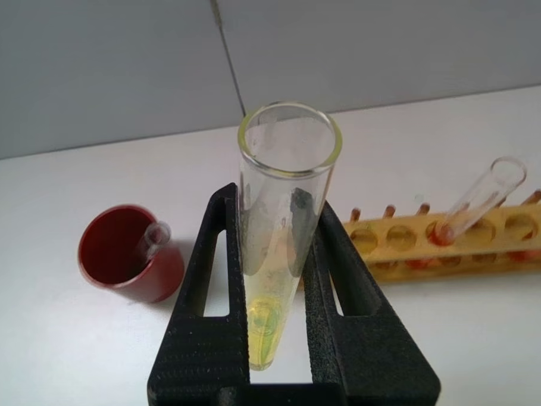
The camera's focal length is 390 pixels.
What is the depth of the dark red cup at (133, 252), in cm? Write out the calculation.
Physical span ≈ 7.9 cm
Edge pixels: (119, 292), (148, 211)
Span in pixels = sqrt((148 - 119)^2 + (292 - 211)^2) = 86 px
Distance from the camera = focal length * physical span / span in pixels = 390 * 7.9 / 86 = 35.8 cm
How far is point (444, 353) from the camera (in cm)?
34.7
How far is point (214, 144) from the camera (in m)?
0.50
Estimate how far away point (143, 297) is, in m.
0.39
